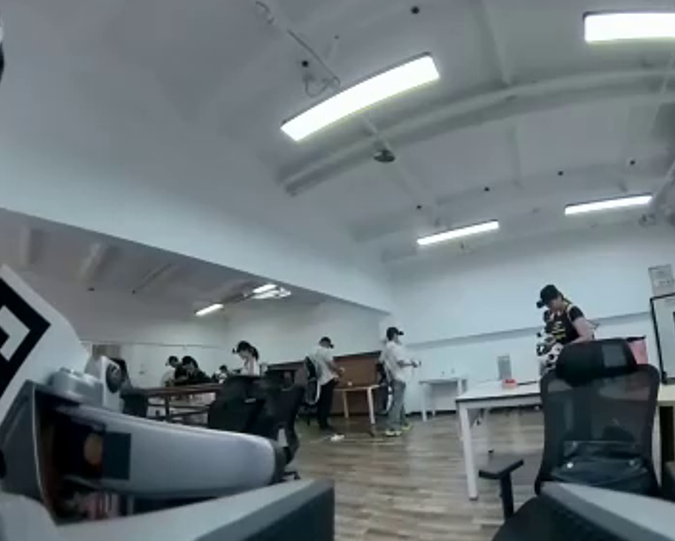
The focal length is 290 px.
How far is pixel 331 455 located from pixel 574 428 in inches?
126.99

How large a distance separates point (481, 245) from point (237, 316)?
6000 mm

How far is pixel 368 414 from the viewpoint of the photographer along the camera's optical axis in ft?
18.74

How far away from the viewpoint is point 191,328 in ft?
24.61

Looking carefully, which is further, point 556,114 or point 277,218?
point 277,218

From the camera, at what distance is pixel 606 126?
95.71 inches

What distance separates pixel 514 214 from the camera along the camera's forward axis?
431.5 centimetres

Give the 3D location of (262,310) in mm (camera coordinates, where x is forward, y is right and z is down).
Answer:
(7328, -1848, 941)

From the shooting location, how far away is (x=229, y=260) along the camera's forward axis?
328.5cm

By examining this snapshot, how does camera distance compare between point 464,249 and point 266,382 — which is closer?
point 266,382

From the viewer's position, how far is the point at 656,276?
9.826ft

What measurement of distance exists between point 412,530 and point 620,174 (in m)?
5.09

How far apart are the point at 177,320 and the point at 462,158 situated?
284.78 inches

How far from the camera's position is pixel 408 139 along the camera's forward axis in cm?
324.3

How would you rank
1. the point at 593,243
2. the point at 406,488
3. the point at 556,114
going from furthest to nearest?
1. the point at 593,243
2. the point at 556,114
3. the point at 406,488

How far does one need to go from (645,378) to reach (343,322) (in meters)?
5.95

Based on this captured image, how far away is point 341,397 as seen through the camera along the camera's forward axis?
626.1 cm

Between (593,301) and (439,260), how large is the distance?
10.091 feet

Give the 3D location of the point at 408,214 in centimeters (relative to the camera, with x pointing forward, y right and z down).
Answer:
(487.1, 115.4, -96.5)

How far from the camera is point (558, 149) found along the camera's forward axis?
3.02 metres

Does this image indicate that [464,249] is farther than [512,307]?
Yes

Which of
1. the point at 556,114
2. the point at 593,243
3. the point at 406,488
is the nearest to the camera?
the point at 406,488

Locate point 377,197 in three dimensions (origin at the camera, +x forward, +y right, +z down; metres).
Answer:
(4.498, 0.580, -1.122)
